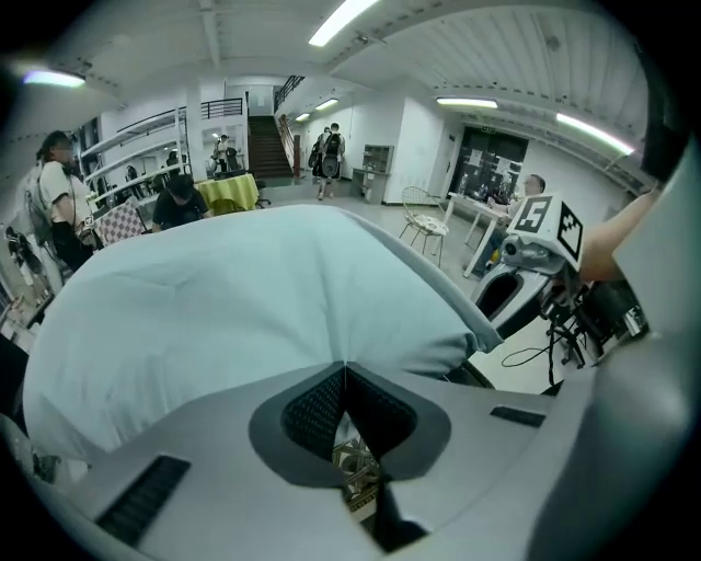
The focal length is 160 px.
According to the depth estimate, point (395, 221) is 2.72 meters from the camera.
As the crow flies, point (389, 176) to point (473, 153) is 2.99 meters.
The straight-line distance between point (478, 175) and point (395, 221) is 3.53 meters.
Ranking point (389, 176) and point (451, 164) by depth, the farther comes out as point (451, 164).
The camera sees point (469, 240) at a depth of 2.56 meters.
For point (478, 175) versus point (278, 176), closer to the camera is point (478, 175).
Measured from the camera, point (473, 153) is 3.27 meters away.
